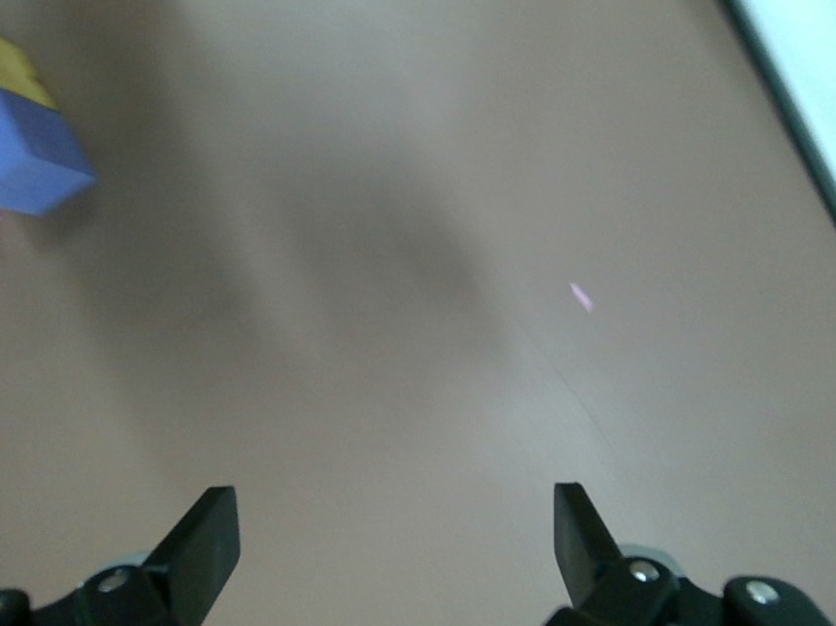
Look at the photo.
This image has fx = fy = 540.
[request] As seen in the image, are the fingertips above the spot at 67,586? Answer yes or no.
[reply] yes
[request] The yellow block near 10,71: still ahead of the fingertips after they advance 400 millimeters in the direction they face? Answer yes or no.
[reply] no
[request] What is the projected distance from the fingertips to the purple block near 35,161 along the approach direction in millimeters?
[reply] approximately 226 millimeters
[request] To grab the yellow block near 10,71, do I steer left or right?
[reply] left
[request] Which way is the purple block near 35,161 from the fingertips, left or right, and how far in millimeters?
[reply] 264 millimeters left
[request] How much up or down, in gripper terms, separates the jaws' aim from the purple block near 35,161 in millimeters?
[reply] 128 millimeters up
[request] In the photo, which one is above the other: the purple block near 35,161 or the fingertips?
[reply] the purple block near 35,161
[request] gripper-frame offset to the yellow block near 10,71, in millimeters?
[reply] 301 millimeters left, then 198 millimeters up, then 261 millimeters forward
